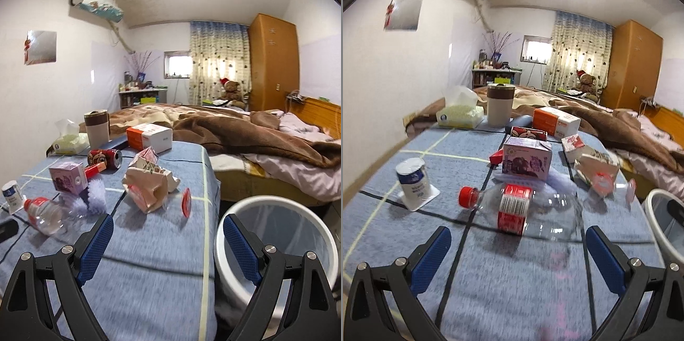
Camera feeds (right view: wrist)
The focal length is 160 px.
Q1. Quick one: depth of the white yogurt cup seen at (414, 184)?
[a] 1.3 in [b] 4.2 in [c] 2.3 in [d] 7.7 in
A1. d

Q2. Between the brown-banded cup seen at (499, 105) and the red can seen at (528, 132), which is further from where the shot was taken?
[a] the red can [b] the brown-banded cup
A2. b

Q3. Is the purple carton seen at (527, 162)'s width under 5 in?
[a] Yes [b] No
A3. a

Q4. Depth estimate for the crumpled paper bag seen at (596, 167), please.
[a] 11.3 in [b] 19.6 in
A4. a

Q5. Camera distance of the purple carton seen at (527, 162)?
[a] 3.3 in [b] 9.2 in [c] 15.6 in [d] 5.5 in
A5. b

